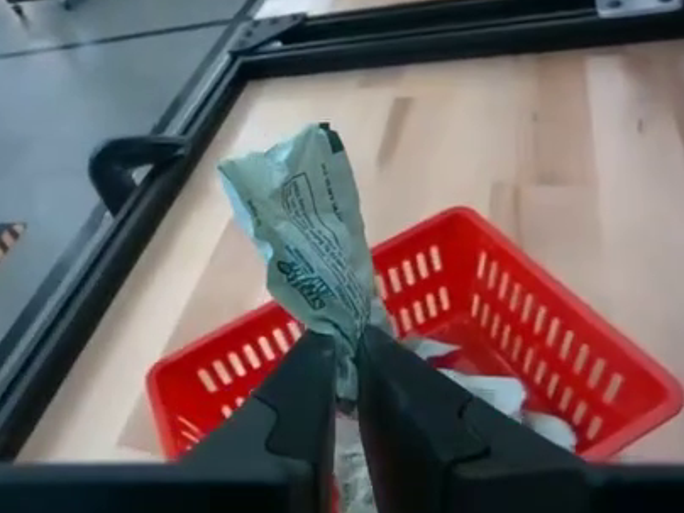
distance from camera to the red basket at (562, 351): 0.21 meters
distance camera to the spot at pixel (39, 11): 3.55 meters
camera range gap the spot at pixel (27, 117) over the spot at pixel (419, 0): 2.04 meters
nearer to lens (the spot at pixel (93, 119) / the spot at pixel (503, 198)): The spot at pixel (503, 198)
depth to the spot at pixel (498, 246): 0.22 meters
distance from camera to the spot at pixel (524, 512): 0.04 meters
true distance the red basket at (562, 351) to the spot at pixel (419, 0): 0.37 meters
